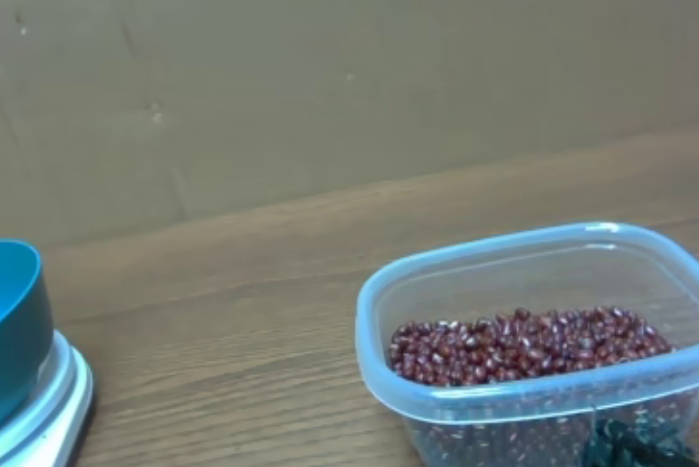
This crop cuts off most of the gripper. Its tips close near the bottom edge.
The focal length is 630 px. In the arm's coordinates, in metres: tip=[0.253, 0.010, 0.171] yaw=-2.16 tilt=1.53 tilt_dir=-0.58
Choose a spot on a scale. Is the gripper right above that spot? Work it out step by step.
Scale: at (27, 446)
Spot straight below the gripper: below the picture
Offset right in the picture ≈ -0.185 m
Offset up in the picture ≈ 0.188 m
Picture right, in the arm's axes = (cos(yaw), sin(yaw)) = (cos(-2.16), sin(-2.16)) = (-0.556, -0.831)
Picture up, in the arm's axes = (-sin(yaw), cos(yaw)) = (0.831, -0.556)
Move = offset right × picture right + offset up × picture up = -0.185 × (-0.556, -0.831) + 0.188 × (0.831, -0.556) = (0.259, 0.049) m
New position = tip + move = (0.253, 0.010) + (0.259, 0.049) = (0.512, 0.059) m
Distance to move = √(0.259² + 0.049²) = 0.264 m
Lined up (within 0.02 m)? 0.264 ≥ 0.02, so no
